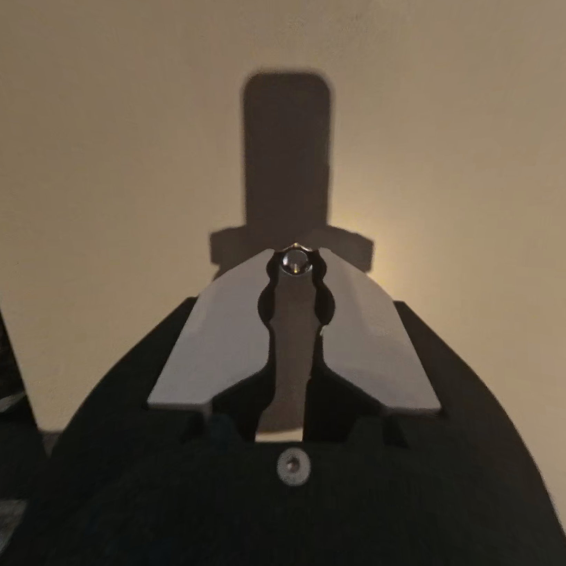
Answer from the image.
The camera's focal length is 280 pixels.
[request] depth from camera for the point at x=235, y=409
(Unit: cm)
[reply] About 6.9 cm
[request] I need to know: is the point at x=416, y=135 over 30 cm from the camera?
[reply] No
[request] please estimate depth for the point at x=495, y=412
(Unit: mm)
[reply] About 61 mm
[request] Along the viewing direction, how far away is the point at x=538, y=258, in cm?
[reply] About 15.2 cm
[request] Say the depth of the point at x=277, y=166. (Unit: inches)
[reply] About 6.2 in
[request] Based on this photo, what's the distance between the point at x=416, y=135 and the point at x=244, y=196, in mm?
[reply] About 100 mm
